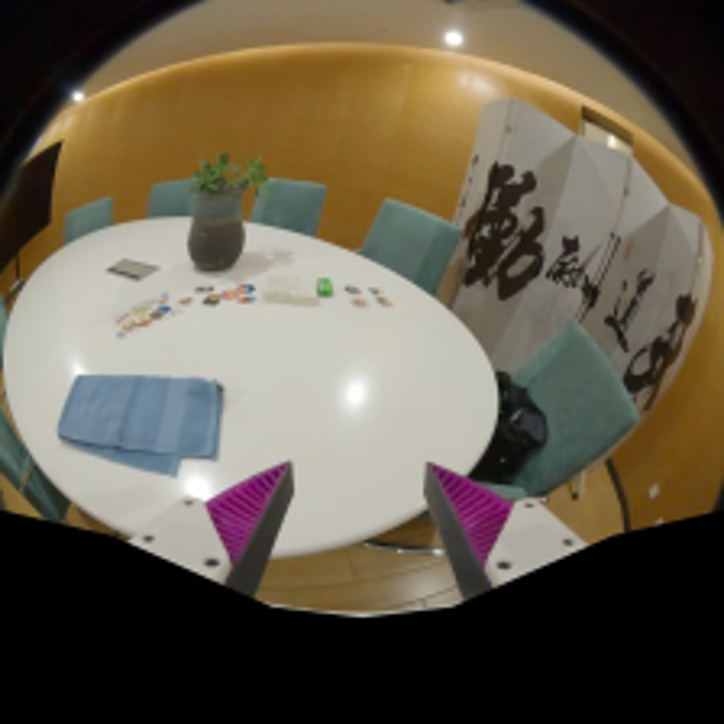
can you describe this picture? a gripper faces a white table with a folded blue cloth, a potted plant and some small colorful items on it, with teal chairs around it and a calligraphy screen behind.
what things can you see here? table, chairs, folded cloth, potted plant, folding screen, black bag
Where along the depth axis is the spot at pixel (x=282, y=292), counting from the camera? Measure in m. About 0.744 m
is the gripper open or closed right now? it's open
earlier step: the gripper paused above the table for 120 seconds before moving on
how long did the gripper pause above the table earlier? 120 seconds
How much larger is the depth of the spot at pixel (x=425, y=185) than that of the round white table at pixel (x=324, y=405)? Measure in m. About 1.667 m
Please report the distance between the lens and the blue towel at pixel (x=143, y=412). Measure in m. About 0.385 m
